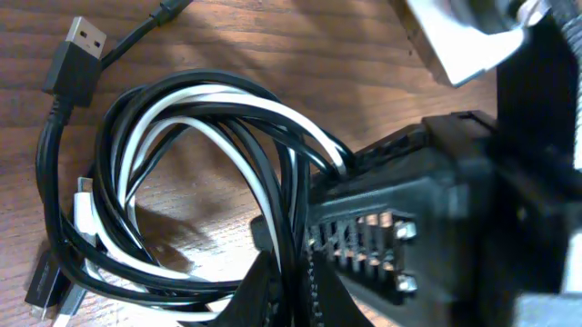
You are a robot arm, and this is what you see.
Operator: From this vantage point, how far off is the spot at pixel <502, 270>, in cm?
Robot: I'd estimate 7.3 cm.
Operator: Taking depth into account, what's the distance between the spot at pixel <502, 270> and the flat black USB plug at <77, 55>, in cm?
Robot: My estimate is 16.5 cm.
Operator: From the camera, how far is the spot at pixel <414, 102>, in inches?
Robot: I'd say 9.3 in.
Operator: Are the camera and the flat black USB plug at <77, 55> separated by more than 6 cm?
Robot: yes
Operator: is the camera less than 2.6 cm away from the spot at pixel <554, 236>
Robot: no
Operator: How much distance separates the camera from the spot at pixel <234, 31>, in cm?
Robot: Depth: 16.4 cm.
